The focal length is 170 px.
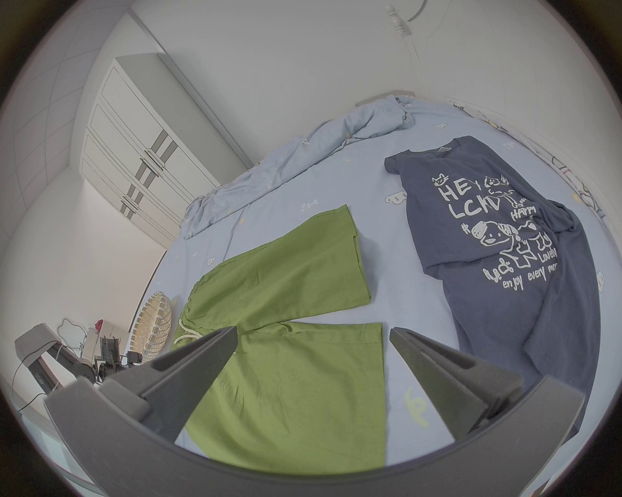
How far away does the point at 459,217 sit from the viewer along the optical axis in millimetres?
221

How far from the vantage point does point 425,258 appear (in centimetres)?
21.4

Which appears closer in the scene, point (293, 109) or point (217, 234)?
point (217, 234)

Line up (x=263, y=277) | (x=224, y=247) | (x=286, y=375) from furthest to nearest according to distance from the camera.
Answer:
(x=224, y=247) → (x=263, y=277) → (x=286, y=375)

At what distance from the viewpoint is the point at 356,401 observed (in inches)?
6.05

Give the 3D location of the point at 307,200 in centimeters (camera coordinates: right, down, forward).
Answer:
(-1.0, -14.0, 47.2)

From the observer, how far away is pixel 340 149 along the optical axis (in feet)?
1.965

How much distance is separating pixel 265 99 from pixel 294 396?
1756 millimetres

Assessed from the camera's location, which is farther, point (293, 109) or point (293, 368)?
point (293, 109)

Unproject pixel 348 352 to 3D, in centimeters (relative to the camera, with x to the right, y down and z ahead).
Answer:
(4.7, 13.2, 19.2)

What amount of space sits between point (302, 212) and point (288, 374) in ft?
1.203

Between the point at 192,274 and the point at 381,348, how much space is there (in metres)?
0.666

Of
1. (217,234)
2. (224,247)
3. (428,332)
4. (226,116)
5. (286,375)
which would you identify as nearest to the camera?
(428,332)

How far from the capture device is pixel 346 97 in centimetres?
107.0

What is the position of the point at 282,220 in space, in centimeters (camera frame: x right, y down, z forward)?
(-8.1, -7.9, 46.7)

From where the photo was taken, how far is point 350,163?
0.490 m

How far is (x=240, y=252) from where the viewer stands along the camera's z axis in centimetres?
47.6

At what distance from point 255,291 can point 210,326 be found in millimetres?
143

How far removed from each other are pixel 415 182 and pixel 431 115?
0.518 metres

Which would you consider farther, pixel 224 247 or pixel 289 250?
pixel 224 247

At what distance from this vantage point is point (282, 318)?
26.3 cm

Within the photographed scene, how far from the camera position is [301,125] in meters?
1.280

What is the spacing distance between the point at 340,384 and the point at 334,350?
0.044 meters
